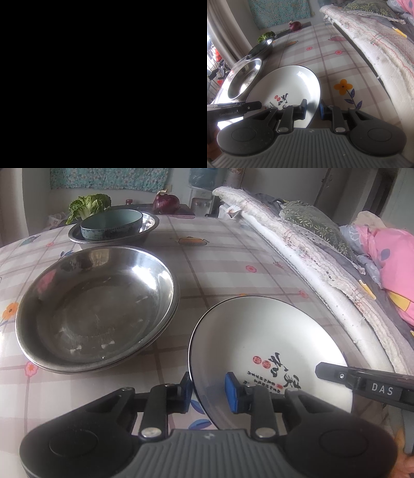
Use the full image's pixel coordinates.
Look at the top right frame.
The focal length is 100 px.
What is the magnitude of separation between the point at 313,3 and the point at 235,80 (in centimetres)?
203.4

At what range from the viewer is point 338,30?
391mm

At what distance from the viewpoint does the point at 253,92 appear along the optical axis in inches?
7.61

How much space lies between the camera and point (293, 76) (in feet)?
0.654

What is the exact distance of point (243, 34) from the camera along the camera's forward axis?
1.317 metres

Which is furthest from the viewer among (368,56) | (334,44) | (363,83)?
(334,44)

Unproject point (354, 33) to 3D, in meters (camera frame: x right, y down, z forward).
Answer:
(0.133, -0.139, 0.255)

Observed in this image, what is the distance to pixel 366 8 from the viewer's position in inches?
11.90

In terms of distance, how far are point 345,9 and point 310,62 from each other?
1.153ft

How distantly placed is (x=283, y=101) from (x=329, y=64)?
0.138 metres

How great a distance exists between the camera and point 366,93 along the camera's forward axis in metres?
0.156

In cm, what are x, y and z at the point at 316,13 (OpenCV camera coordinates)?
(9.2, -139.0, 173.4)

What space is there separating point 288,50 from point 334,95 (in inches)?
10.85

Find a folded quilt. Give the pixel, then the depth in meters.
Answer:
(381,42), 0.156 meters

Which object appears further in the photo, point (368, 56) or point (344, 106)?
point (368, 56)

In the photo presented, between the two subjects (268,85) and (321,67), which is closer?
(268,85)

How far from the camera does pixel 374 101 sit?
0.139 m

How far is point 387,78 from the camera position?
5.50 inches
